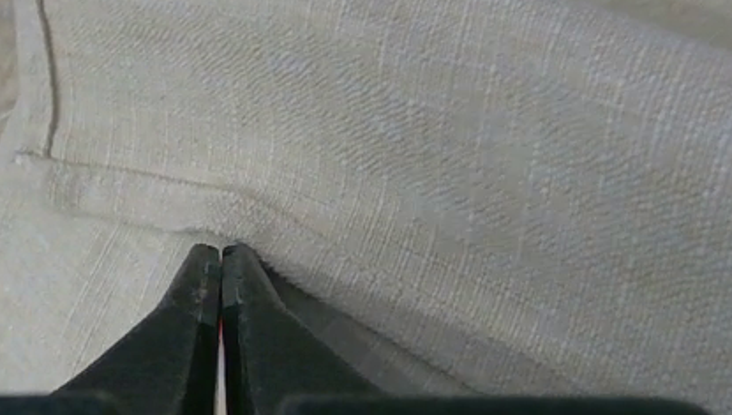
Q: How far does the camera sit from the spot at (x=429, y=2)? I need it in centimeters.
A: 13.3
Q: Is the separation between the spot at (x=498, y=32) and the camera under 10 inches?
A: yes
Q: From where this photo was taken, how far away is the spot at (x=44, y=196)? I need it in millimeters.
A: 178
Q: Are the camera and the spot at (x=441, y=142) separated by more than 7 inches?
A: no
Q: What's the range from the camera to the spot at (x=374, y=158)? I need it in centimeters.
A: 14.1
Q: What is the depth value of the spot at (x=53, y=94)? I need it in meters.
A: 0.173
